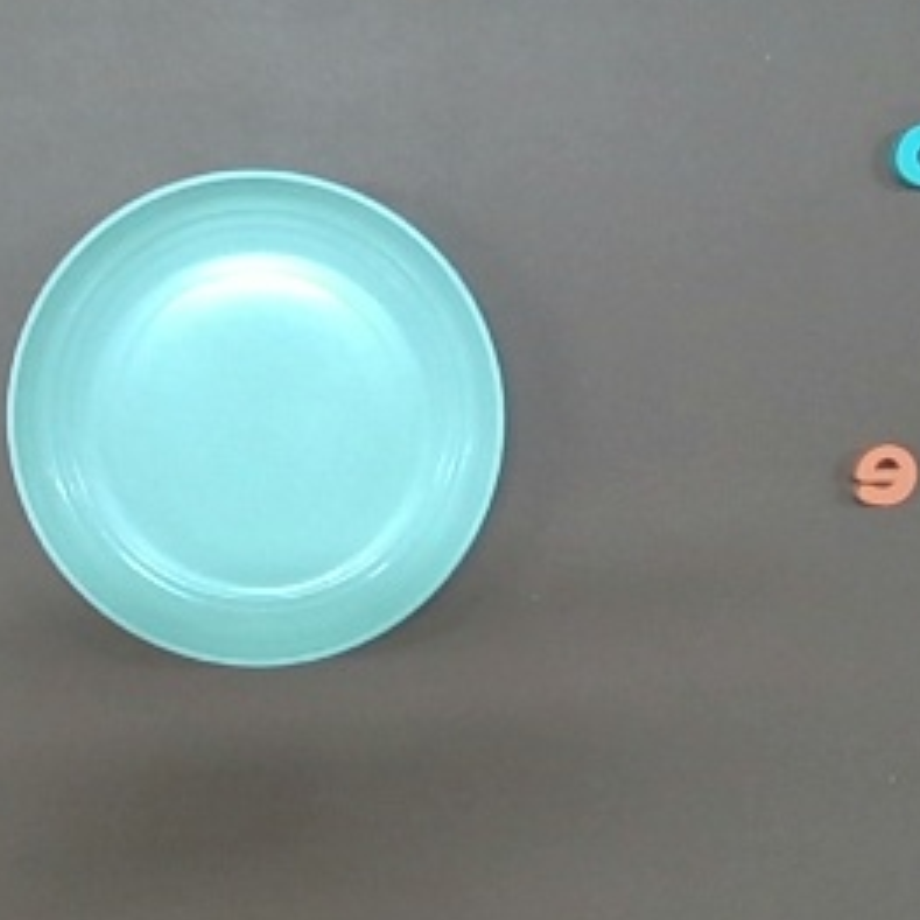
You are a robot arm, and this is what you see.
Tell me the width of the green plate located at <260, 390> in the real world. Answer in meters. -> 0.196
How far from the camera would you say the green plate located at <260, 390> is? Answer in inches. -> 21.8
